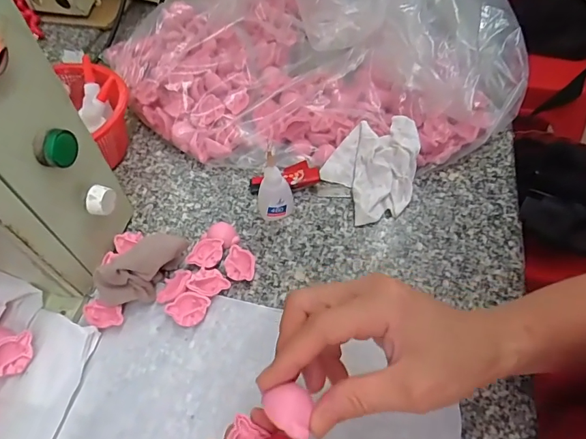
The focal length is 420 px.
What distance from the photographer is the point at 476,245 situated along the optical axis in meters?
0.41

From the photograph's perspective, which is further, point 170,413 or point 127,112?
point 127,112

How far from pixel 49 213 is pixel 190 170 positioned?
0.18m

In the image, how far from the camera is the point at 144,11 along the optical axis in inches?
26.48

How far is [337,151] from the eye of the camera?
0.46 m

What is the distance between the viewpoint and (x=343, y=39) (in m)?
0.48

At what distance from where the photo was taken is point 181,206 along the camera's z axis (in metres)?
0.45

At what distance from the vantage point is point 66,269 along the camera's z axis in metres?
0.35

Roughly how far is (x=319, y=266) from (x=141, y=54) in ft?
1.12

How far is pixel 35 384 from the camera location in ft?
1.10

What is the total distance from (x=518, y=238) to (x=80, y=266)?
410 mm

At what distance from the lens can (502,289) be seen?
386mm

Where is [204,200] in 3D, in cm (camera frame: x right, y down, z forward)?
(-9.5, -2.1, 45.6)

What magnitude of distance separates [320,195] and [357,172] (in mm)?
46

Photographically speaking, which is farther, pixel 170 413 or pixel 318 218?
pixel 318 218

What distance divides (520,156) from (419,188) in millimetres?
346

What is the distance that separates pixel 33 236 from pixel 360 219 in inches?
11.26

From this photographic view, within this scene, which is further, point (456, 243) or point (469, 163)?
point (469, 163)

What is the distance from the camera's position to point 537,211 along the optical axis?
2.064ft

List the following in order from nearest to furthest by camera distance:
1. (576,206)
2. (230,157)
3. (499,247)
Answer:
(499,247) → (230,157) → (576,206)

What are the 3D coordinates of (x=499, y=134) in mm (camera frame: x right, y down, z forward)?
(243, -100, 497)

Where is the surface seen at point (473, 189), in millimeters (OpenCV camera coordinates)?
(194, -33, 454)

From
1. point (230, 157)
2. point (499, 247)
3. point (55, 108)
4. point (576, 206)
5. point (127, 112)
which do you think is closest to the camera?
point (55, 108)
